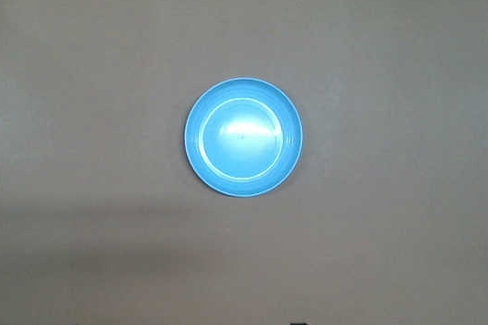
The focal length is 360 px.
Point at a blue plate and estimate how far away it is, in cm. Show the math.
Location: (243, 138)
Endpoints: (184, 137), (302, 137)
Size in pixels = 302 - 184 = 118 px
True size: about 19.8 cm
Depth = focal length * true size / size in pixels = 360 * 19.8 / 118 = 60.4 cm
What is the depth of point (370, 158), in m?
0.62
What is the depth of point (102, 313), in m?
0.66
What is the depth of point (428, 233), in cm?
63.7
